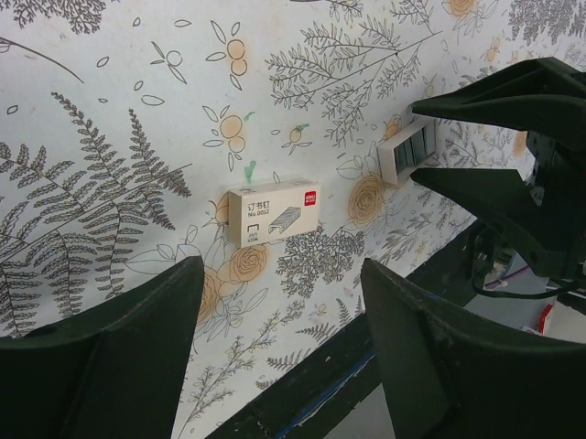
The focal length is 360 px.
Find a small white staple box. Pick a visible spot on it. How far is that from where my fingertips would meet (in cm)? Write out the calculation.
Where the fingertips would meet: at (282, 266), depth ≈ 14.9 cm
Small white staple box: at (277, 210), depth ≈ 20.1 cm
Forward = object depth - fingertip depth = 20.1 - 14.9 = 5.2 cm
Right of the fingertips ≈ -0.3 cm
Down from the fingertips ≈ -2.5 cm
Straight-line distance = √(forward² + right² + down²) = √(5.2² + (-0.3)² + (-2.5)²) = 5.8 cm
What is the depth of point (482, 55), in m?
0.302
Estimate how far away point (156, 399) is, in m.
0.096
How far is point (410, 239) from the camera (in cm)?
32.9
